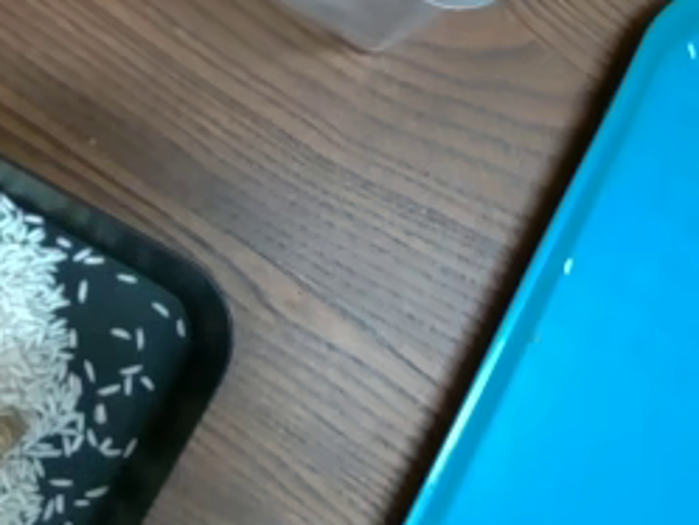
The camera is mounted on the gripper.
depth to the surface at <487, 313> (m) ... 0.325
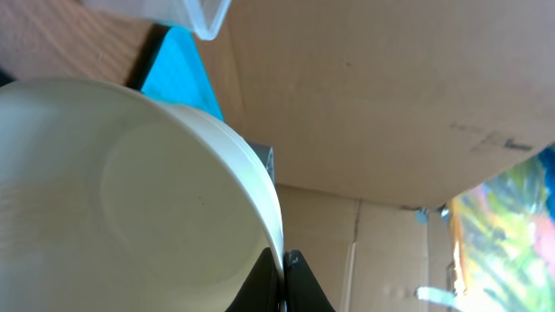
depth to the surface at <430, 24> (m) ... 0.481
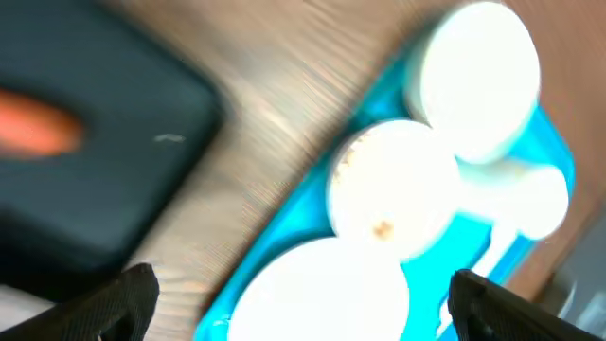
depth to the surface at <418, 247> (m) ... 0.278
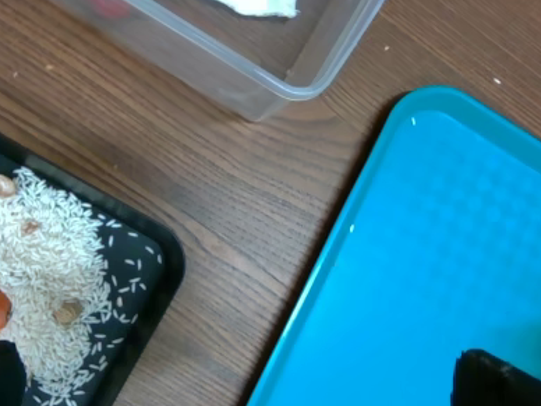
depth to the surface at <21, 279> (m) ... 0.265
